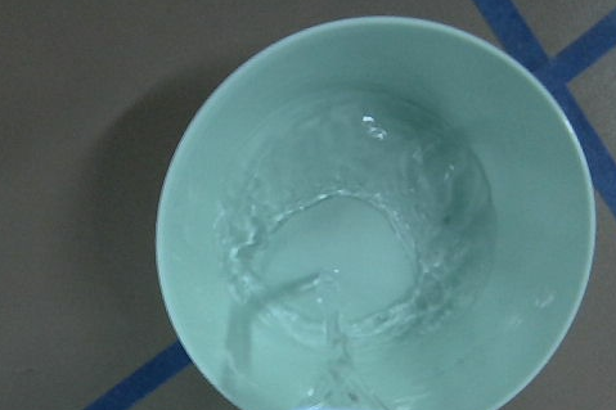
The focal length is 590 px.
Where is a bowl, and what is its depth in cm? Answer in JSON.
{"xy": [374, 224], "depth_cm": 19.8}
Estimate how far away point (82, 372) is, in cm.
21.2
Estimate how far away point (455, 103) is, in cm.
17.3
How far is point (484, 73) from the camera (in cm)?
15.7
